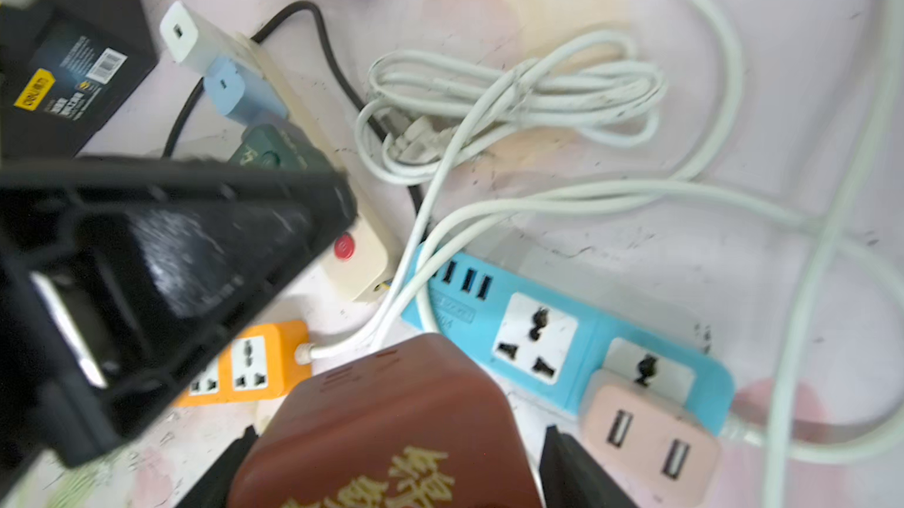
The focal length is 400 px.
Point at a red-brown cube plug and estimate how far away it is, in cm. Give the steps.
Pixel: (389, 473)
Opposite edges: (242, 463), (528, 463)
Span in pixels = 528 - 242 = 286 px
Actual span ≈ 5.2 cm
Distance = focal length × actual span / span in pixels = 400 × 5.2 / 286 = 7.3 cm
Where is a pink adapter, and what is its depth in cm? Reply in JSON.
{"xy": [653, 436], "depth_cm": 13.9}
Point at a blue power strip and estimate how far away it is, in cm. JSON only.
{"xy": [595, 342], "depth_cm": 19.0}
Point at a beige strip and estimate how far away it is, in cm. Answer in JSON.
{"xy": [358, 260], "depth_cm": 25.8}
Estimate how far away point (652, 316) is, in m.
0.207
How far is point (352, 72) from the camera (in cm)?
31.6
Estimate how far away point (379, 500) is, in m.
0.069
